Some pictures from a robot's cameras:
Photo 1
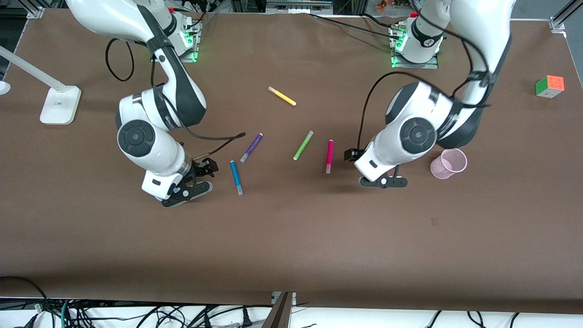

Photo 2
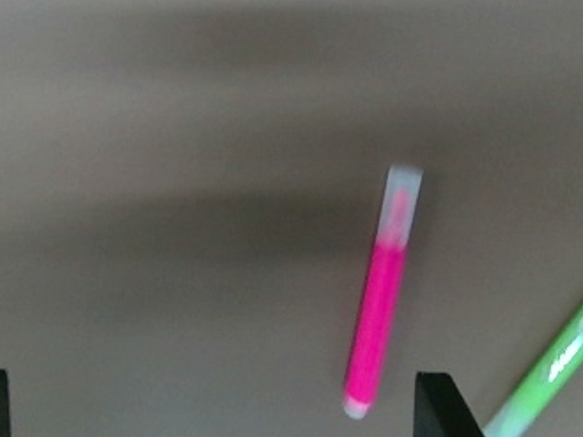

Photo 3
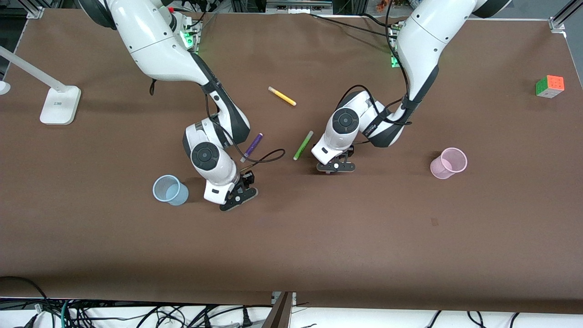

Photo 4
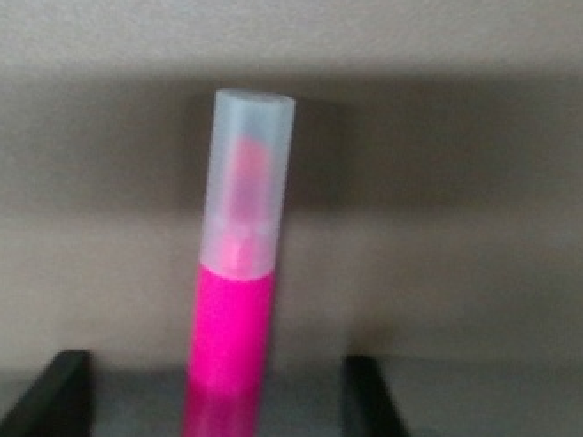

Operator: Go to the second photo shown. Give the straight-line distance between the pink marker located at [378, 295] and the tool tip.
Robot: The fingertips are 18.1cm from the pink marker located at [378, 295].
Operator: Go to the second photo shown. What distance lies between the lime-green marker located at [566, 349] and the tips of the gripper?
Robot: Approximately 25.5cm.
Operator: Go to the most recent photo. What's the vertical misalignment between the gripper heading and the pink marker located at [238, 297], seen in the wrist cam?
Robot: Should be 3.1cm up.
